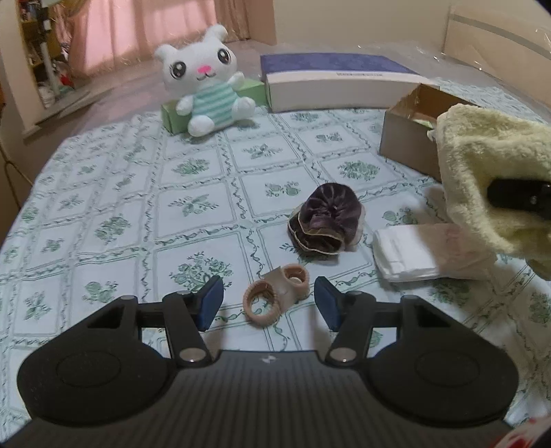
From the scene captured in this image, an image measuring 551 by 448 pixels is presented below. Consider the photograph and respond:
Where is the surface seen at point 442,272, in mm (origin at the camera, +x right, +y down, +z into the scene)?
(141, 44, 170)

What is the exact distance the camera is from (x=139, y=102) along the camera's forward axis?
1.907 feet

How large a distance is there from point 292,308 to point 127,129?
1.569 feet

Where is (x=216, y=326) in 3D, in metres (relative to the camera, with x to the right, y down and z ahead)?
(-0.038, 0.079, 0.173)

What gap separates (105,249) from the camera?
22.8 centimetres

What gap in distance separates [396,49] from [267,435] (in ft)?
4.84

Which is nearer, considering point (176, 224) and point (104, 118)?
point (176, 224)

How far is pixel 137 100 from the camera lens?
595mm

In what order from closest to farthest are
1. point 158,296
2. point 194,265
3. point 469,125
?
point 469,125 < point 158,296 < point 194,265

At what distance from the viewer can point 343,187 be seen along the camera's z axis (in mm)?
212

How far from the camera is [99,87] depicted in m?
1.08

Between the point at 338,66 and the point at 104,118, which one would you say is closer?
the point at 338,66

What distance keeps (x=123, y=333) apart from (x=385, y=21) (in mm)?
1654

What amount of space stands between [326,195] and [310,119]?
0.787 feet

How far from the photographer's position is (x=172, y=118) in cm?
38.8

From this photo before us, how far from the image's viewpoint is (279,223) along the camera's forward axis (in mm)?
241

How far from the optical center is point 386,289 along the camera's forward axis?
184 millimetres
